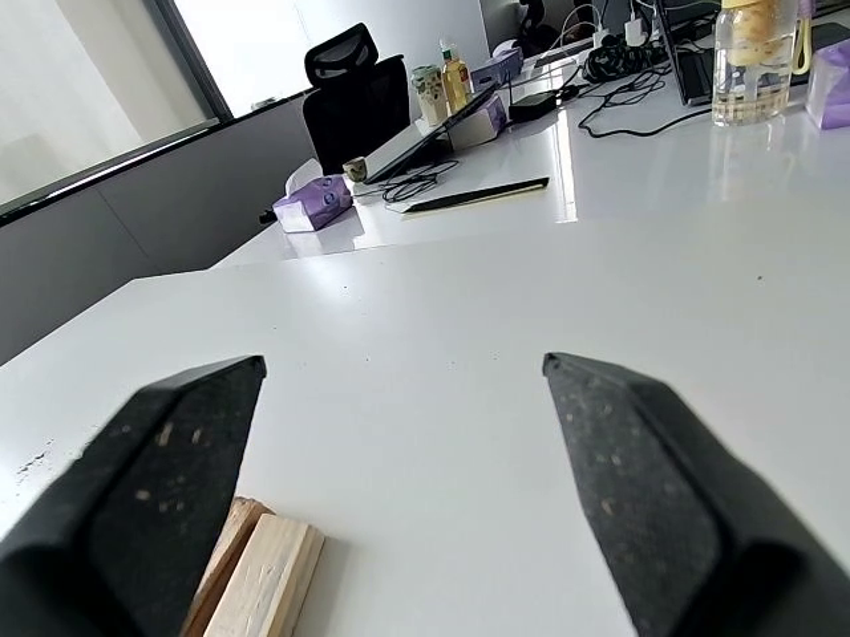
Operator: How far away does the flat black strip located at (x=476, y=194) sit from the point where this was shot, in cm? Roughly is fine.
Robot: 60
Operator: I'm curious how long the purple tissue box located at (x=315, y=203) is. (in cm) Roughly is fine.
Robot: 14
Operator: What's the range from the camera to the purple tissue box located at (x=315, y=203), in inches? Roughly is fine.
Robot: 29
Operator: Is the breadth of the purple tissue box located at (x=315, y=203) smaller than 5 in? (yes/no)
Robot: Yes.
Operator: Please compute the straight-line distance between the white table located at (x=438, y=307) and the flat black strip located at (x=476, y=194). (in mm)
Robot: 289
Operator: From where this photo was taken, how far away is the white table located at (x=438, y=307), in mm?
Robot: 385
